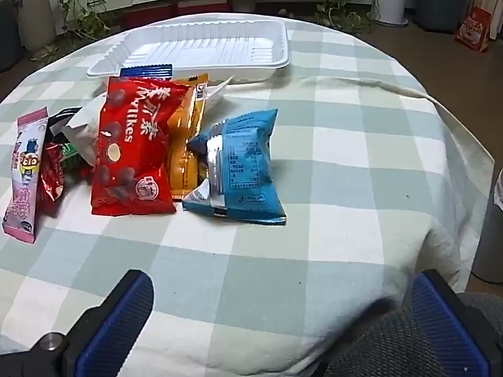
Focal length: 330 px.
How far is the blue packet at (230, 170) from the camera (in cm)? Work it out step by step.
True size: about 7.3 cm
Opposite edges: (226, 120), (234, 219)
Apparent size = sqrt((234 - 226)^2 + (219 - 120)^2) = 99 px
Depth = focal length * true size / apparent size = 330 * 7.3 / 99 = 24.3 cm
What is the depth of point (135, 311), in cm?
9.4
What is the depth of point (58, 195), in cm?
24.9
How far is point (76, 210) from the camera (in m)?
0.248
